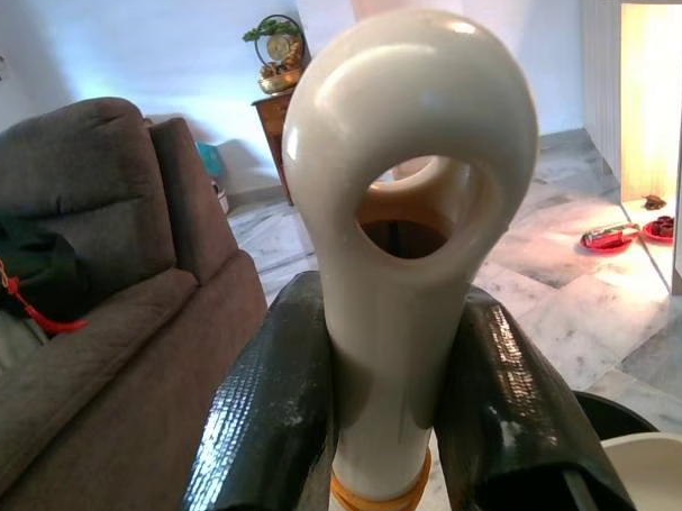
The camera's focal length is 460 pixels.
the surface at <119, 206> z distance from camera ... 935 millimeters
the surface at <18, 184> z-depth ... 938 millimeters
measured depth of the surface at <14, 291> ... 837 millimeters
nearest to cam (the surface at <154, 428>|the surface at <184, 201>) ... the surface at <154, 428>
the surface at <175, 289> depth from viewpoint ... 978 millimeters
